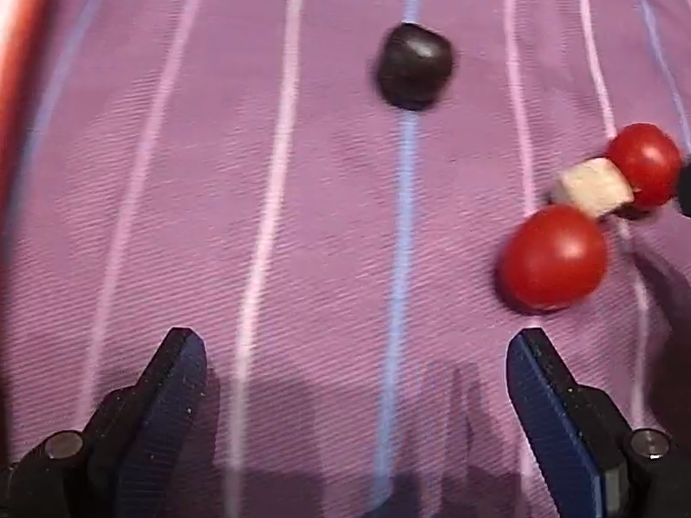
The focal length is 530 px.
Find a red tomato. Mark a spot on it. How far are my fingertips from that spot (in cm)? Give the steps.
Where the fingertips would meet: pixel (355, 335), depth ≈ 13.1 cm
Red tomato: pixel (555, 255), depth ≈ 14.8 cm
Ahead = object depth - fingertip depth = 14.8 - 13.1 = 1.7 cm
Right of the fingertips ≈ 5.8 cm
Down from the fingertips ≈ -1.7 cm
Distance = √(ahead² + right² + down²) = √(1.7² + 5.8² + (-1.7)²) = 6.3 cm
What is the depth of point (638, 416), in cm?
14.9
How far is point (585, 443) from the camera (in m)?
0.07
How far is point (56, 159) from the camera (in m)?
0.16
